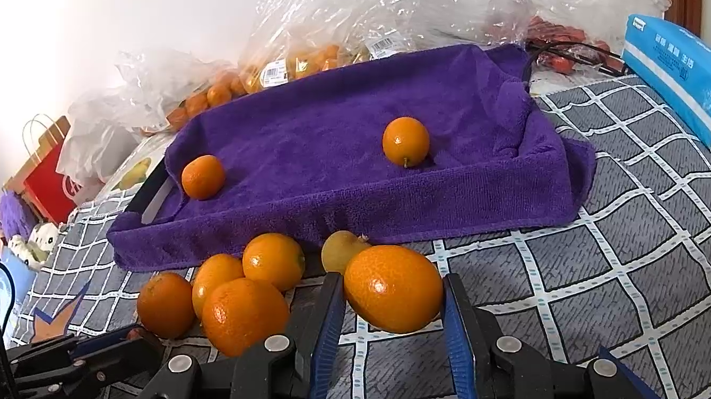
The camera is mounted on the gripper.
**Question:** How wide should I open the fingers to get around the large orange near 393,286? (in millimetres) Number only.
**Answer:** 34

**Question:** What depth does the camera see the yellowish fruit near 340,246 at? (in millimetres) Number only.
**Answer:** 157

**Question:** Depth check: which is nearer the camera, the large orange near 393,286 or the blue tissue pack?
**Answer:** large orange

